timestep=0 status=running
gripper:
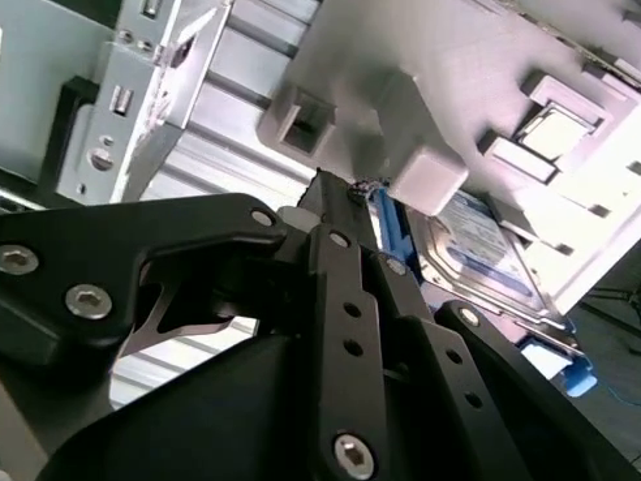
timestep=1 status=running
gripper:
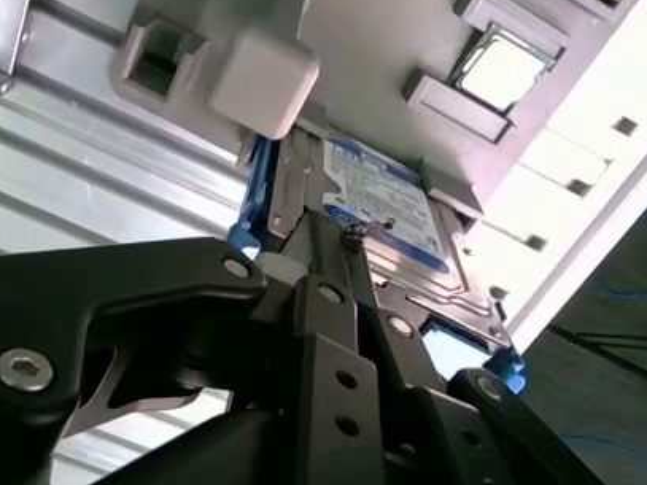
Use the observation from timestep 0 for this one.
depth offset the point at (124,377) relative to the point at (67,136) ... 30.8 centimetres
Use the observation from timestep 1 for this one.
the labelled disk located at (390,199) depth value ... 29.2 centimetres
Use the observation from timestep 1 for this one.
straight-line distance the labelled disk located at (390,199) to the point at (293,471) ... 22.8 centimetres
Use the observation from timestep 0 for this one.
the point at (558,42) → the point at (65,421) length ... 35.5 centimetres
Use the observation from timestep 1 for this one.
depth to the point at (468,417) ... 9.8 centimetres
